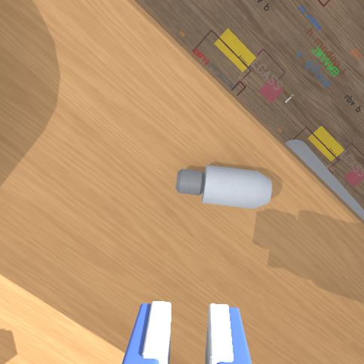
Determine whether the point at column 99, row 36 is positioned farther from the camera than the point at column 188, row 196. True or false? false
How far back is the point at column 1, row 313 relative to the point at column 120, row 136, as seen by the camera? In millimeters, please. No need to be exact. Don't use digits. fifty-three millimetres
How long would a straight line from the point at column 74, row 356 to the plug at column 226, row 186 be? In millimeters, please. No need to be exact. Don't use digits. one hundred seventy-one millimetres
